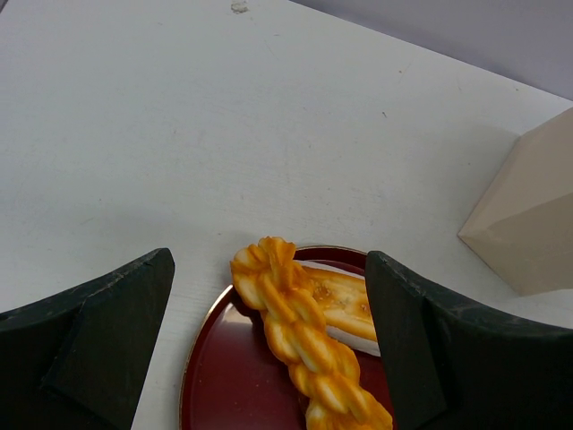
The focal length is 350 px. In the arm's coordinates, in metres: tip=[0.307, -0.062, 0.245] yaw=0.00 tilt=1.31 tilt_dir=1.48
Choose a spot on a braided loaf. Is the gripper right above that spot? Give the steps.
Braided loaf: pixel (273, 286)
Going straight down, the gripper lands at: (210, 319)
Offset right in the picture ≈ 0.051 m
Offset up in the picture ≈ 0.027 m
Picture right, in the arm's axes = (cos(yaw), sin(yaw)) = (cos(0.00), sin(0.00)) = (1.000, 0.000)
Picture up, in the arm's axes = (-sin(yaw), cos(yaw)) = (0.000, 1.000)
Move = offset right × picture right + offset up × picture up = 0.051 × (1.000, 0.000) + 0.027 × (0.000, 1.000) = (0.051, 0.027) m
Goal = tip + move = (0.307, -0.062) + (0.051, 0.027) = (0.358, -0.035) m
Distance to move = √(0.051² + 0.027²) = 0.058 m
Lined up (within 0.02 m)? 0.058 ≥ 0.02, so no
